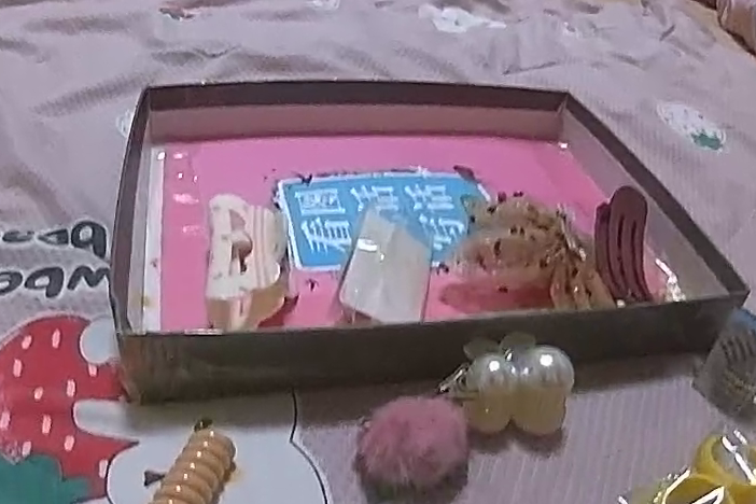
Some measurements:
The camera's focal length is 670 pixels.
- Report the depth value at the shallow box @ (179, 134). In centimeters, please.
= 41.0
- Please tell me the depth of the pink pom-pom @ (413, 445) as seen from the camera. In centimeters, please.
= 22.2
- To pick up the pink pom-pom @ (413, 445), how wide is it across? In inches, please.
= 1.5
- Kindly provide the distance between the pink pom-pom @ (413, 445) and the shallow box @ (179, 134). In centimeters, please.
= 28.1
